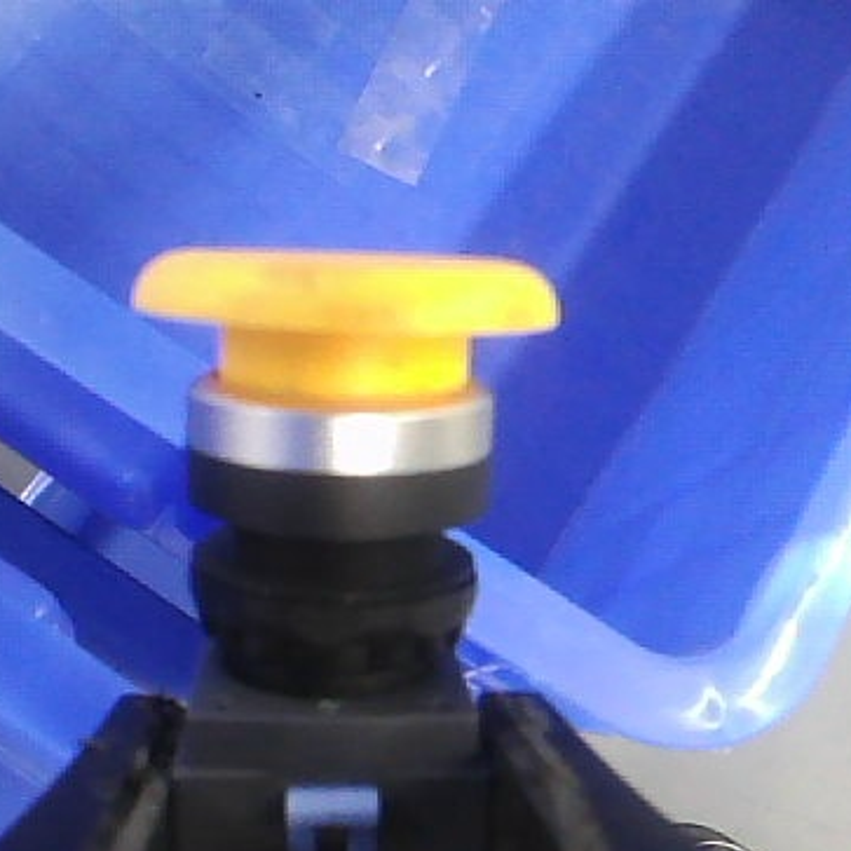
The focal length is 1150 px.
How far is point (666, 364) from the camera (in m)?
0.393
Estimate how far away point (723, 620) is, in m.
0.207
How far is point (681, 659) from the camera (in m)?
0.195
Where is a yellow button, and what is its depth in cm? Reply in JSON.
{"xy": [329, 327], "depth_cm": 9.8}
